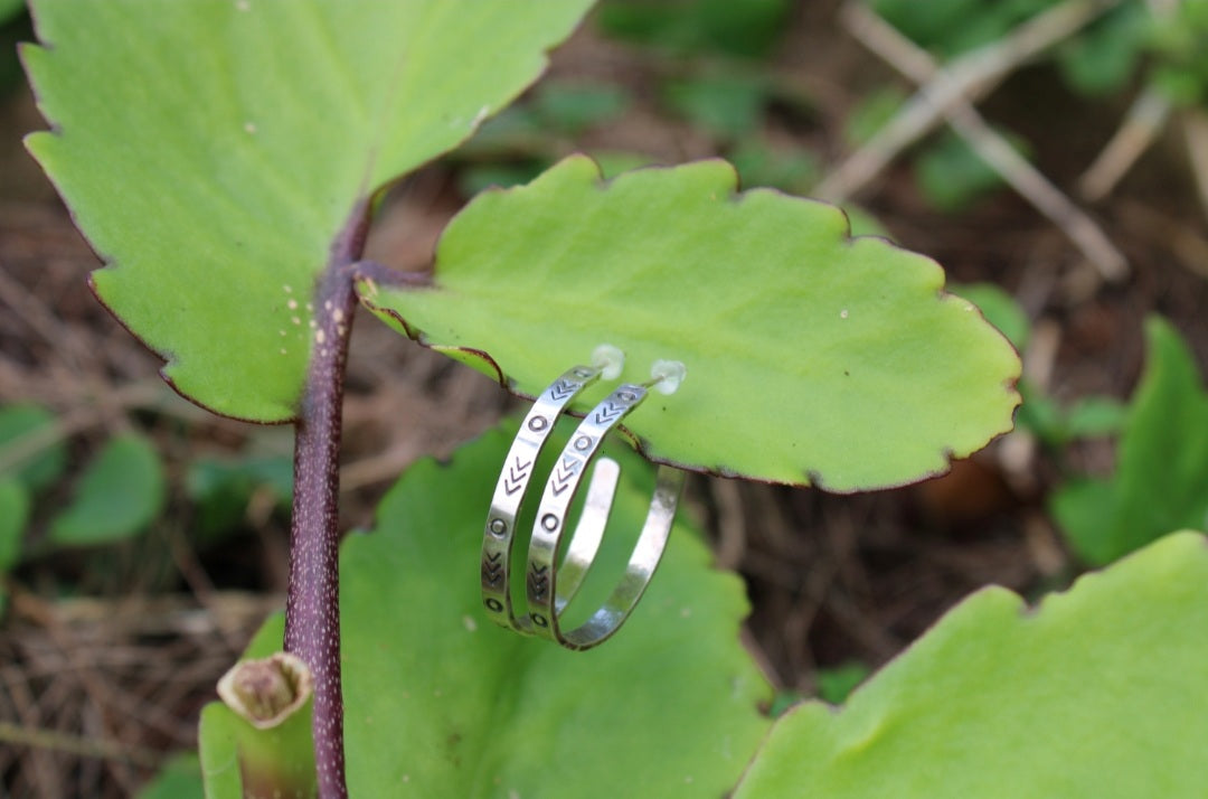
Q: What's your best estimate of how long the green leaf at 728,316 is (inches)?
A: 2.6 inches or so.
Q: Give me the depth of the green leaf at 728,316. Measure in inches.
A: It's about 6.9 inches away.
